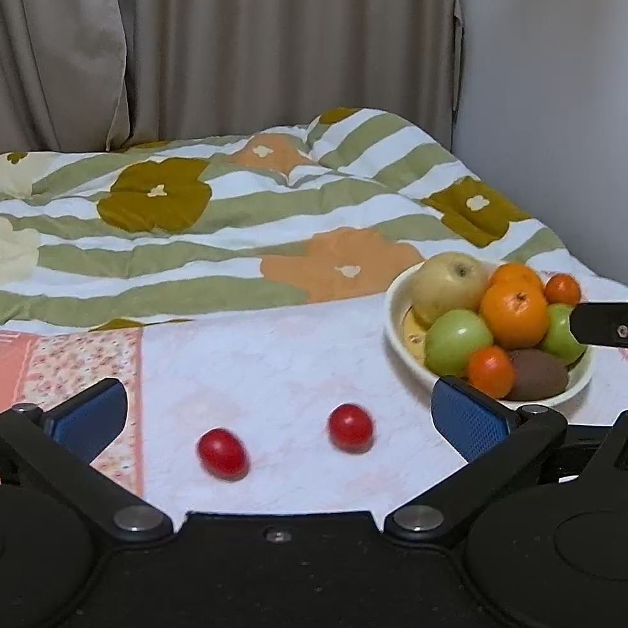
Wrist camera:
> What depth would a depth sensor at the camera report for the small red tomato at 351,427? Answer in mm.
312 mm
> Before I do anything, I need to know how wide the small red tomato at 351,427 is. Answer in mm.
32 mm
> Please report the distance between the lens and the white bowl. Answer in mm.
418 mm
